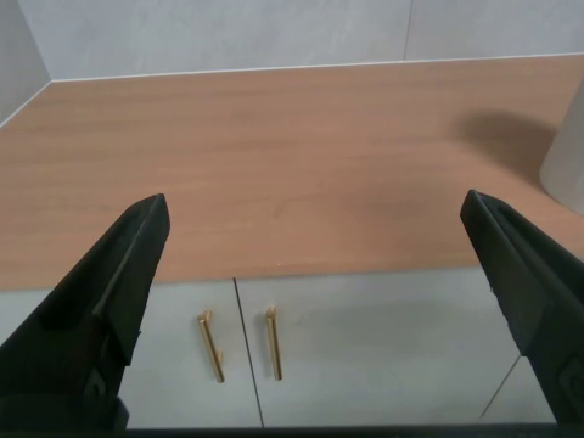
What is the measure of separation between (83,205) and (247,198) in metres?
0.209

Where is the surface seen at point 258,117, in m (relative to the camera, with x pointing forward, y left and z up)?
(0.691, 0.060, 0.177)

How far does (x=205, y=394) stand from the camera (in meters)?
0.628

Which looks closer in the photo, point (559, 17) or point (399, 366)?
point (399, 366)

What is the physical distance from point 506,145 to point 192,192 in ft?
1.516

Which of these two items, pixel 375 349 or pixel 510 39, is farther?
pixel 510 39

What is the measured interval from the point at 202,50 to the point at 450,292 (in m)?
0.706

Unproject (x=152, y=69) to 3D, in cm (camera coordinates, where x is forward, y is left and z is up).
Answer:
(87.5, 31.2, 33.2)

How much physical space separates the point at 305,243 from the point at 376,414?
468 mm

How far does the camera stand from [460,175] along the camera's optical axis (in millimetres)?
524

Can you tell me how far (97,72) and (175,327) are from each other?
66.7cm

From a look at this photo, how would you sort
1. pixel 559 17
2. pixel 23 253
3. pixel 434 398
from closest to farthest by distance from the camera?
pixel 23 253
pixel 434 398
pixel 559 17

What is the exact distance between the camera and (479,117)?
2.201 ft

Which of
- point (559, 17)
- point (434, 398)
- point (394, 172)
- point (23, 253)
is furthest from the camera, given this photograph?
point (559, 17)

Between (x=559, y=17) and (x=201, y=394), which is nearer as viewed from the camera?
(x=201, y=394)

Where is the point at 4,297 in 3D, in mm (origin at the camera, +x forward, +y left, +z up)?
(428, 320, -87)

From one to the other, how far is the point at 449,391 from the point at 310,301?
0.374 meters

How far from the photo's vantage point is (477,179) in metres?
0.518

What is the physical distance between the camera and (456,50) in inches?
34.80

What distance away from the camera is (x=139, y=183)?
0.533 m

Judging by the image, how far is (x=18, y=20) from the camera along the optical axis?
2.461 ft

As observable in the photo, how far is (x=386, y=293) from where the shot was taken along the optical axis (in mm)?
456

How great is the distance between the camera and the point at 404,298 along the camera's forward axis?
467 millimetres
